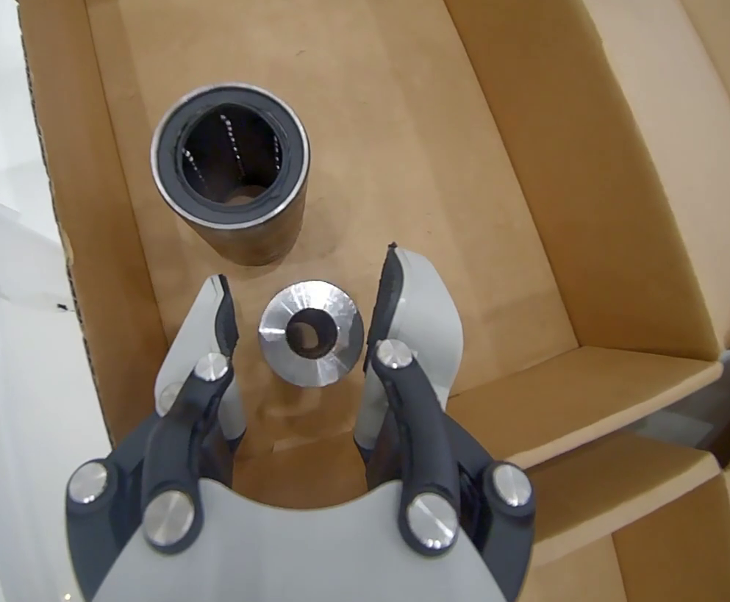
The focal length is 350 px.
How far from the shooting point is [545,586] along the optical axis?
0.616 ft

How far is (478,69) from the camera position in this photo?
18.9cm

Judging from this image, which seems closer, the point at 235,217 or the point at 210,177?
the point at 235,217

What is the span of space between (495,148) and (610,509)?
0.167 meters

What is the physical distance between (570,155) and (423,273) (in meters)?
0.108

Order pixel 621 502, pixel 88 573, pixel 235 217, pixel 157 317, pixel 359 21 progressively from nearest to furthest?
pixel 88 573, pixel 235 217, pixel 621 502, pixel 157 317, pixel 359 21

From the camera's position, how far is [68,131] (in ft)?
0.373

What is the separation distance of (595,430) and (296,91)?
0.197 meters

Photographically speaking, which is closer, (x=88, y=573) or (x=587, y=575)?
(x=88, y=573)

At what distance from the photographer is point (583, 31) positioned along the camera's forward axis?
13.6 cm

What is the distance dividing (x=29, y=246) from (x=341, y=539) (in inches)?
7.93

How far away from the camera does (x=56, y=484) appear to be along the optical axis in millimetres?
151

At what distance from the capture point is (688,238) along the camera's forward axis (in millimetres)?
135

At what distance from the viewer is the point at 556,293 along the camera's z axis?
0.196m

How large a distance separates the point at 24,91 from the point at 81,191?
11.6 cm

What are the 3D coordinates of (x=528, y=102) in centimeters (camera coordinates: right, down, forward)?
(8.0, -9.6, 17.1)

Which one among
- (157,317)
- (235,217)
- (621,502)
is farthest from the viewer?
(157,317)

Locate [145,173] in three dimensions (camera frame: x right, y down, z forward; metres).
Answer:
(-0.111, -0.065, 0.160)

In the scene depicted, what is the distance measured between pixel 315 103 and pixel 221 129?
0.268 ft

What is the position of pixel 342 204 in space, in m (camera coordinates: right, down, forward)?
(-0.013, -0.049, 0.177)

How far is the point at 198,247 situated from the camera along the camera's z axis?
0.164 m

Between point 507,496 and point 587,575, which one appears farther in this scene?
point 587,575

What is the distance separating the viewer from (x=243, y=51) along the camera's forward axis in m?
0.172
